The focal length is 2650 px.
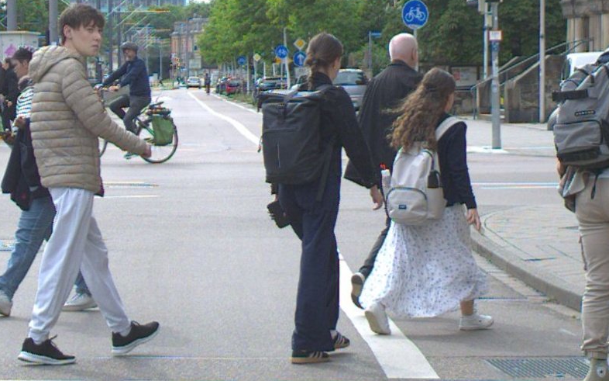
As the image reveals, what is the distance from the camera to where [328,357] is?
43.9 feet

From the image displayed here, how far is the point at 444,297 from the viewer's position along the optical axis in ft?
49.8

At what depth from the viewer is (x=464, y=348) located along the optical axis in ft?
47.4

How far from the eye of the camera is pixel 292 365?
13.5 m

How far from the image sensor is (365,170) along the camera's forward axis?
1340 centimetres

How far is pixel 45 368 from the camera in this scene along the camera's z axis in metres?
13.3

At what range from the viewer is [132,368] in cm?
1322
